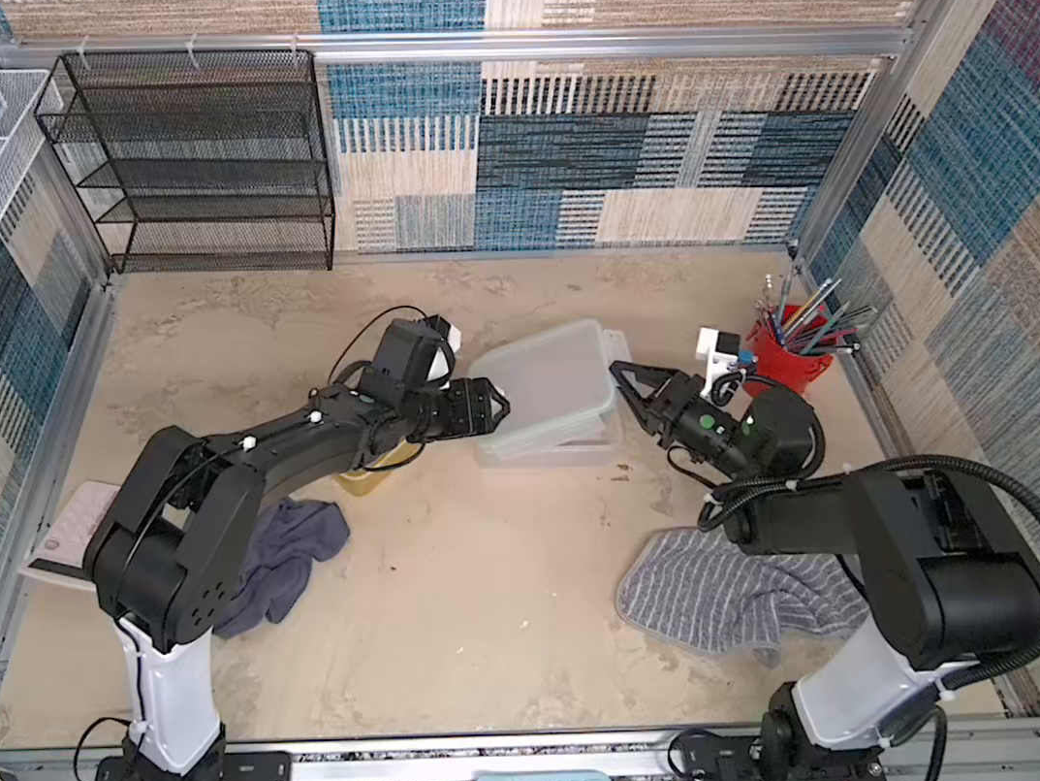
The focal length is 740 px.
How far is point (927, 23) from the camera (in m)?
0.929
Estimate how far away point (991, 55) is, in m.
0.848
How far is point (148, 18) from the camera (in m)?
0.938
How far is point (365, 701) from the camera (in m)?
0.804
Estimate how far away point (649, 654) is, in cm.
83.6
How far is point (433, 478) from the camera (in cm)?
96.5
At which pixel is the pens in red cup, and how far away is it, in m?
(808, 324), 1.001 m
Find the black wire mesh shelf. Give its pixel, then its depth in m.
(177, 157), 1.111 m
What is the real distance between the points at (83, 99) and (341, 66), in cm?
34.7
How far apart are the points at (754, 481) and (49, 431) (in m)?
0.953
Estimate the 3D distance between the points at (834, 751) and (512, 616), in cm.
33.8
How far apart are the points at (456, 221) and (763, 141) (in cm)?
48.3
